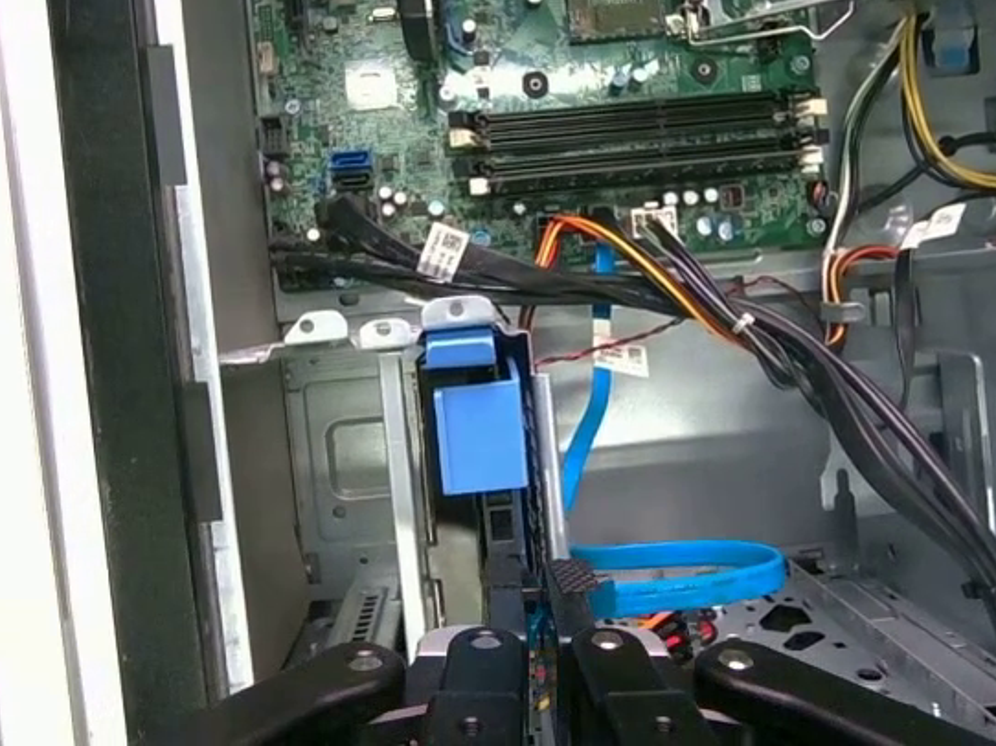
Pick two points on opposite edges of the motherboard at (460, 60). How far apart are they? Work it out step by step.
Real size ≈ 24.3 cm
Edge pixels: (254, 60), (813, 60)
Size in the image = 813 - 254 = 559 px
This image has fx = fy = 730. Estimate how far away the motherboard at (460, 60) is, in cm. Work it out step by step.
Distance from the camera = focal length · real size / size in the image = 730 · 24.3 / 559 = 31.7 cm
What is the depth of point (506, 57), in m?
0.317
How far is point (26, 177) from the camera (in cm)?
15.6
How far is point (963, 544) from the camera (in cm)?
20.9
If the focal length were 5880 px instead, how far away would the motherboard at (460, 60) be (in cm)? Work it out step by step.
Distance from the camera = focal length · real size / size in the image = 5880 · 24.3 / 559 = 255.6 cm
